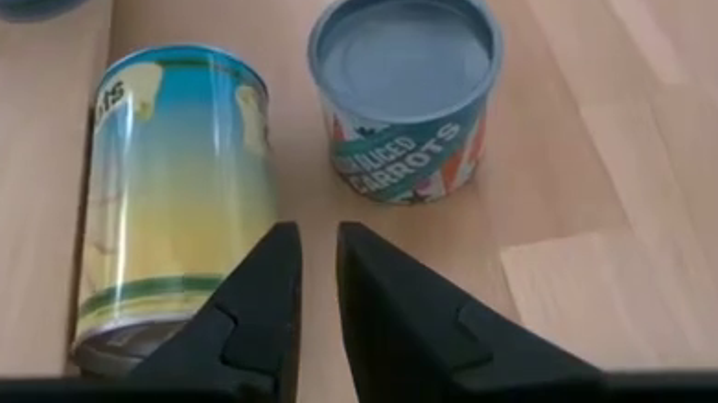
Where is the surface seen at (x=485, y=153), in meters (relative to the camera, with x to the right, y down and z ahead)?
(0.049, -0.020, 0.247)

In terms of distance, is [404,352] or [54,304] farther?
[54,304]

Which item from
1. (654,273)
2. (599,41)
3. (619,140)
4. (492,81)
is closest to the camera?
(492,81)

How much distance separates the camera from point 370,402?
90 millimetres

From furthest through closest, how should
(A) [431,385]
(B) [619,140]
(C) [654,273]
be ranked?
(B) [619,140] → (C) [654,273] → (A) [431,385]

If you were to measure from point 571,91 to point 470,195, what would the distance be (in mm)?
65

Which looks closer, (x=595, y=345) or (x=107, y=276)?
(x=107, y=276)

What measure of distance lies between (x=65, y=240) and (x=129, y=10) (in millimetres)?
167

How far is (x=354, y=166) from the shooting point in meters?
0.223

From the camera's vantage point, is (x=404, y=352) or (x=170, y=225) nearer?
(x=404, y=352)

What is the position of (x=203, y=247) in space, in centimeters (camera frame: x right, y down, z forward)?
(-4.5, 1.3, 16.8)

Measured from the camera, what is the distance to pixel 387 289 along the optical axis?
7.9 cm

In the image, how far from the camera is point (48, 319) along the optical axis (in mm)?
177

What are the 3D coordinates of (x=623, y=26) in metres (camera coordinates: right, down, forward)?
(0.114, -0.077, 0.271)

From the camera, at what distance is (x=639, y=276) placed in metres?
0.221

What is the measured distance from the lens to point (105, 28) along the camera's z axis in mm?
245

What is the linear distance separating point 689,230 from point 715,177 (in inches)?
0.98

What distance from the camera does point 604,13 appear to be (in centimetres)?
27.6

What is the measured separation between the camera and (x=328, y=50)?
210 mm

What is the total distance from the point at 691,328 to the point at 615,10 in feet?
0.463

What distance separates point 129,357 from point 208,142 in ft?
0.227

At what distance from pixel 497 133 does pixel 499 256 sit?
5.3cm

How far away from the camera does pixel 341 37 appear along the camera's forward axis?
0.212 meters
